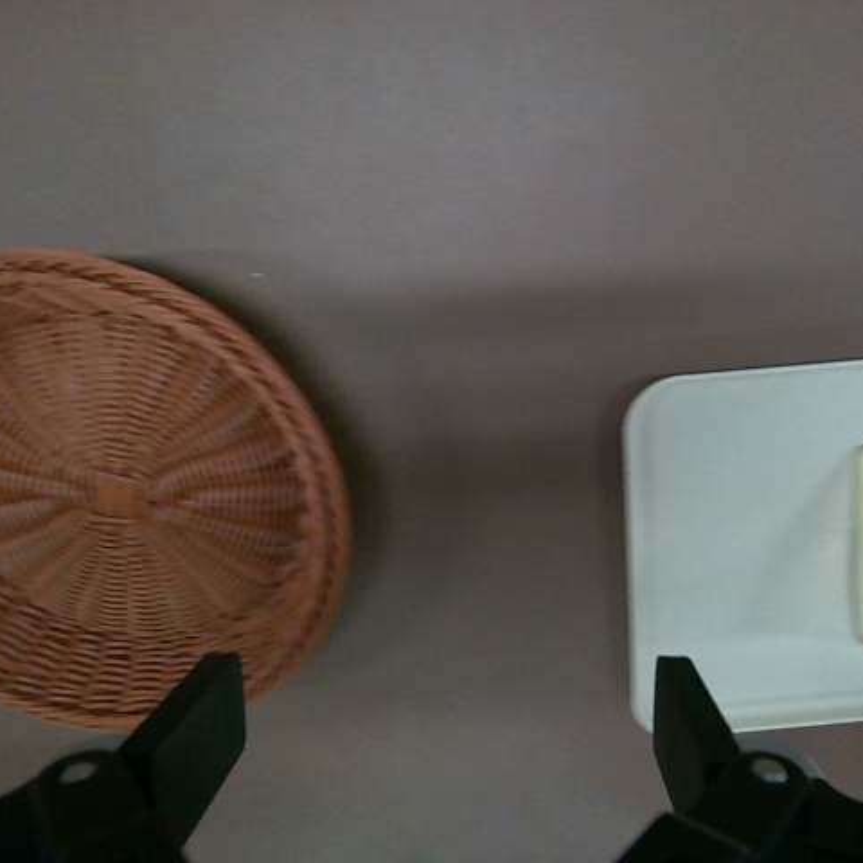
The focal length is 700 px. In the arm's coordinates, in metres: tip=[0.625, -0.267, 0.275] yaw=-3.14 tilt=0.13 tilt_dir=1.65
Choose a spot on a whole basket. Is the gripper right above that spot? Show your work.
Whole basket: at (108, 486)
Going straight down, the gripper lands at: (478, 398)
Offset right in the picture ≈ -0.229 m
Offset up in the picture ≈ -0.050 m
Picture right, in the arm's axes = (cos(yaw), sin(yaw)) = (cos(-3.14), sin(-3.14)) = (-1.000, -0.002)
Picture up, in the arm's axes = (-sin(yaw), cos(yaw)) = (0.002, -1.000)
Move = offset right · picture right + offset up · picture up = -0.229 · (-1.000, -0.002) + (-0.050) · (0.002, -1.000) = (0.229, 0.050) m
Target = tip + move = (0.625, -0.267) + (0.229, 0.050) = (0.854, -0.217) m
Length of the move = √(0.229² + 0.050²) = 0.234 m
Lined up (within 0.02 m)? 0.234 ≥ 0.02, so no
